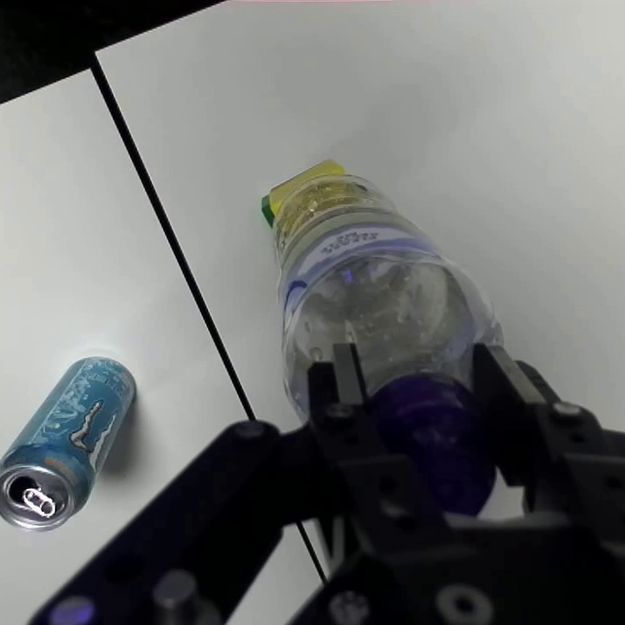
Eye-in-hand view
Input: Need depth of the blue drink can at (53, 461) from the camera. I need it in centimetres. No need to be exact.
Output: Approx. 40 centimetres
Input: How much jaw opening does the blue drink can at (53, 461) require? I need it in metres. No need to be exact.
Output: Approx. 0.06 metres
